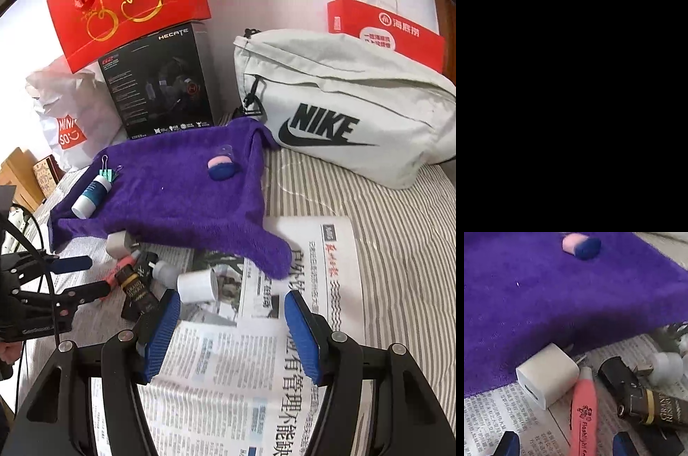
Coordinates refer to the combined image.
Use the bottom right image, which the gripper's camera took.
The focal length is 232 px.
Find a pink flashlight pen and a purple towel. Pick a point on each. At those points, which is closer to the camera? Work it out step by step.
Pink flashlight pen: pixel (583, 437), depth ≈ 12.7 cm
Purple towel: pixel (502, 298), depth ≈ 19.0 cm
Comparison: 12.7 < 19.0
Closer: pink flashlight pen
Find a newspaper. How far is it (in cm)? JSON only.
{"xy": [480, 418], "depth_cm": 14.1}
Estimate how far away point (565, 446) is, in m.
0.136
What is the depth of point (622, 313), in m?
0.153
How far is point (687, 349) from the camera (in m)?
0.179
